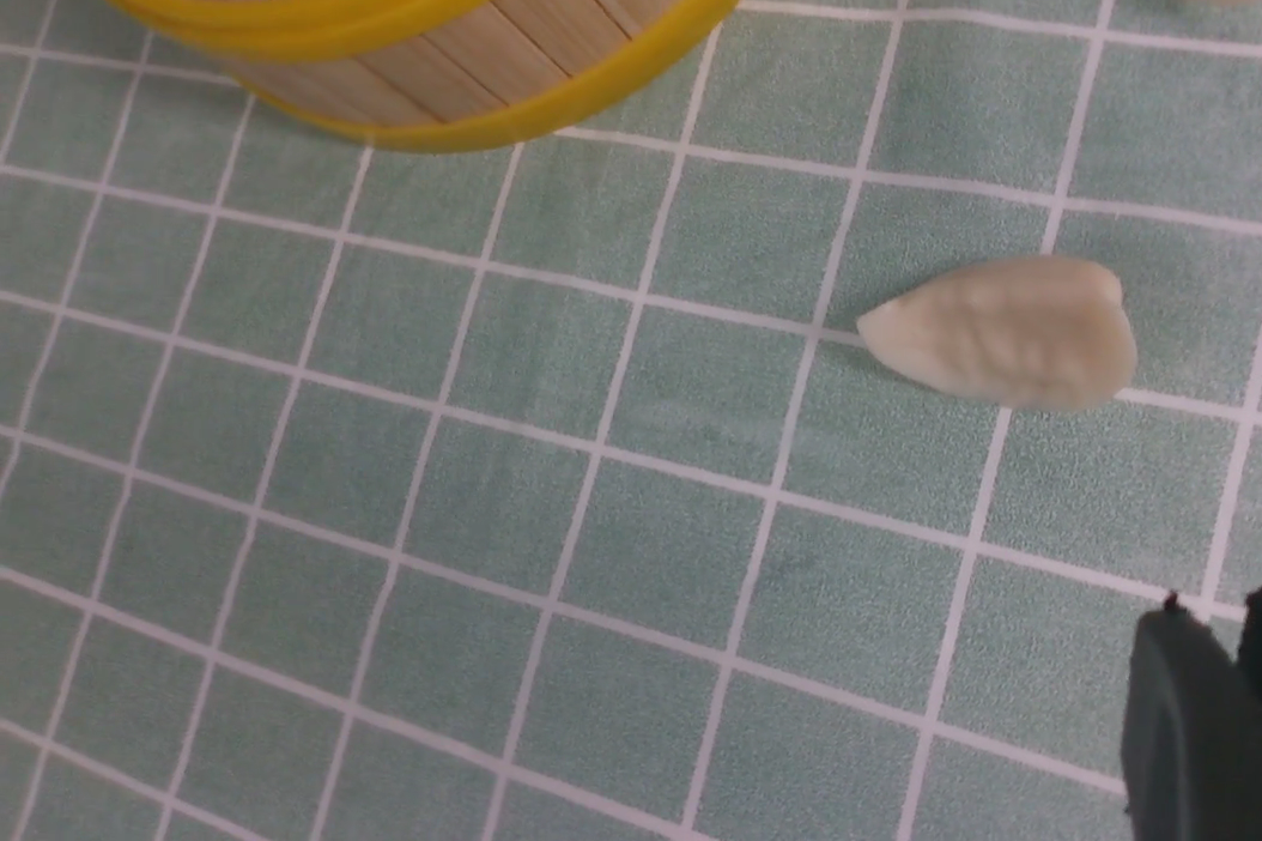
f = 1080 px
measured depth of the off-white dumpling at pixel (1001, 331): 22.8 cm
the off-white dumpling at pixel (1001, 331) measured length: 5.9 cm
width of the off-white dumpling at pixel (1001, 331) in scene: 3.2 cm
